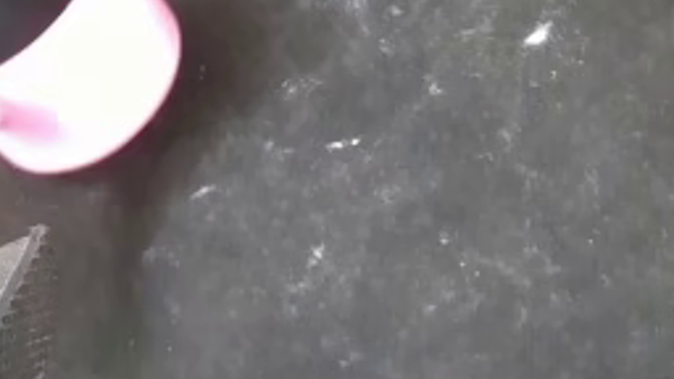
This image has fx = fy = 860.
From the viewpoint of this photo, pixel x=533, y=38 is 11.7 inches away.
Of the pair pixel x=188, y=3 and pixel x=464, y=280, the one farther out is pixel x=188, y=3.
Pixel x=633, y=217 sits 10.2 inches from the camera.
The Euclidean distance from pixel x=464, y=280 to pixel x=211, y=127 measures 4.3 inches.
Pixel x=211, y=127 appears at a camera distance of 12.3 inches.
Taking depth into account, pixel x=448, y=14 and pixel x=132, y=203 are 5.1 inches apart.
